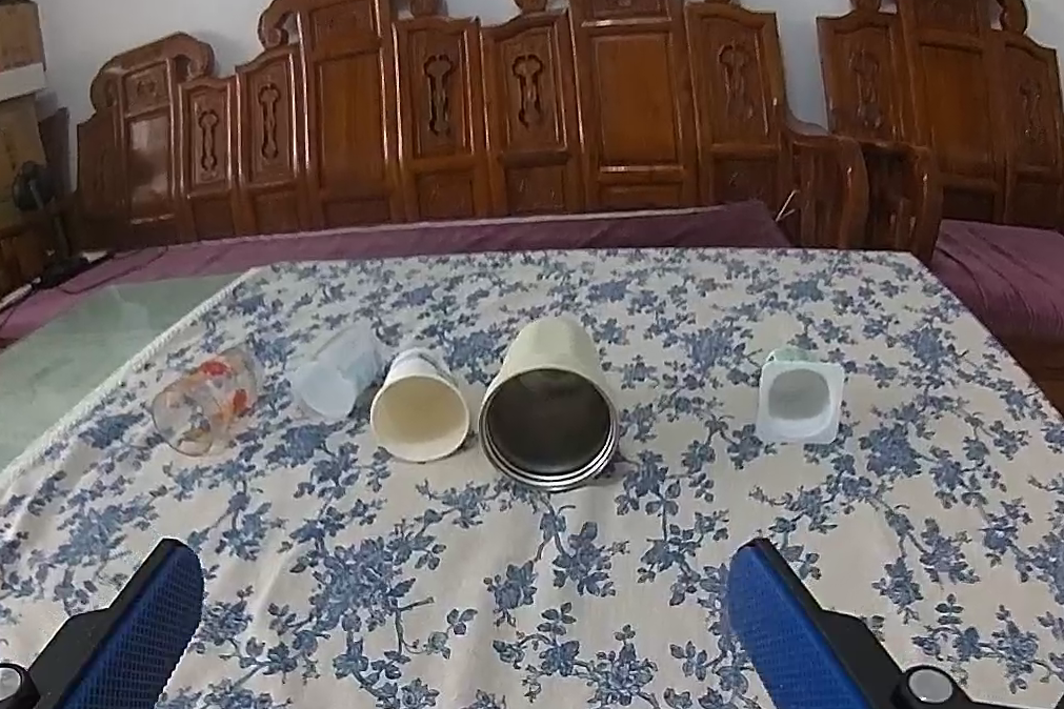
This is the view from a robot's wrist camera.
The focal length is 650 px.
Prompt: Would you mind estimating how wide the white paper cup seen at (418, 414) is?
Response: 7.2 centimeters

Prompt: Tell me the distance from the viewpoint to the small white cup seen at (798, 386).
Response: 42.3 centimeters

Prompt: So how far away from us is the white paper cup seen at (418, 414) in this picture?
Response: 47.8 centimeters

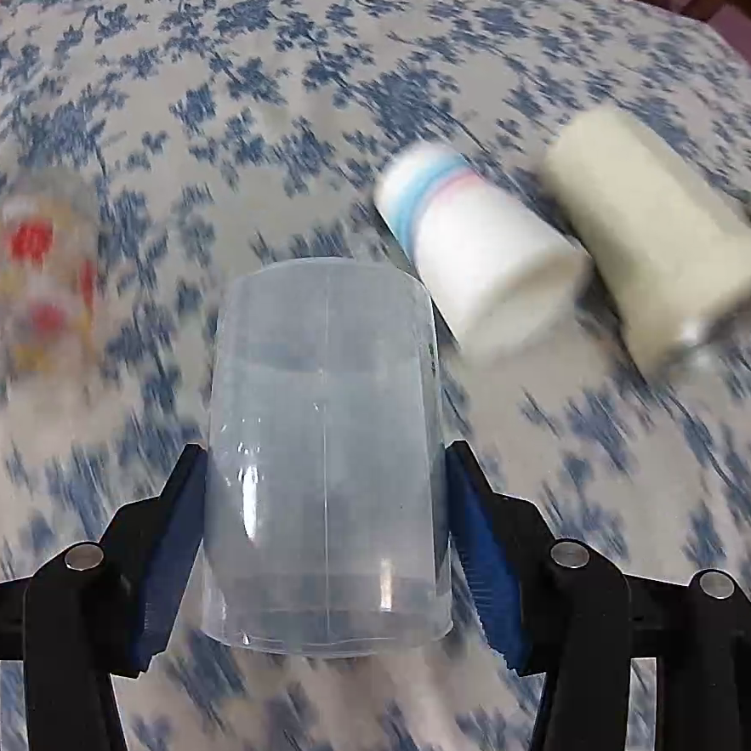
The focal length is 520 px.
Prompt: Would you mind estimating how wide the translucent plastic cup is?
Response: 4.8 centimeters

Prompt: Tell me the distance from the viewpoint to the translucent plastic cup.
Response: 9.3 centimeters

